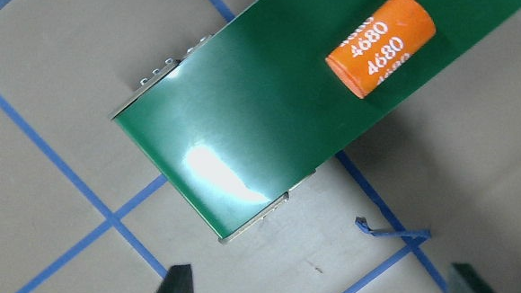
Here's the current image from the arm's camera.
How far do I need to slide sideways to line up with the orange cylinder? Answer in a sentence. The left/right displacement of the orange cylinder relative to the tool tip is 7.5 centimetres right.
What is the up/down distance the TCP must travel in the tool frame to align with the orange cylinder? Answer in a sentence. Looking through the wrist camera, the vertical separation between the gripper's forward line and the orange cylinder is 11.0 centimetres up.
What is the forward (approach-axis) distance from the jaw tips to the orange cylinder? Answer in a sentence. In the pointing direction, the distance still to close between the jaws and the orange cylinder is 19.1 centimetres.
